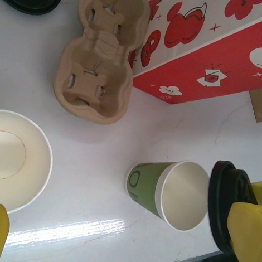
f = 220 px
Forward gap along the gripper's axis between gripper tips and the coffee cup at (169, 192) in m? Answer in JSON.
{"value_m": 0.187}
If the gripper were to line up with the coffee cup at (169, 192), would it shift left or right? Answer in JSON.
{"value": "right"}
